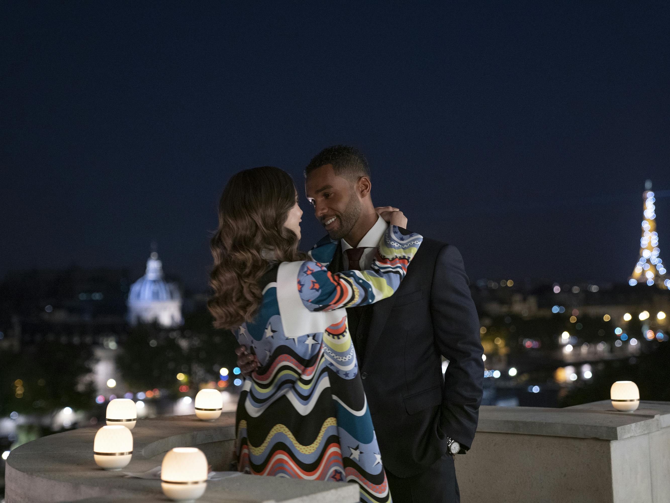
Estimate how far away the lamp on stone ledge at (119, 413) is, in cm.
370.7
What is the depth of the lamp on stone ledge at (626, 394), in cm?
452.7
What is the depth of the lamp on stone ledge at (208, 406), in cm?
432.0
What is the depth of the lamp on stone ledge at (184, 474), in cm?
230.9
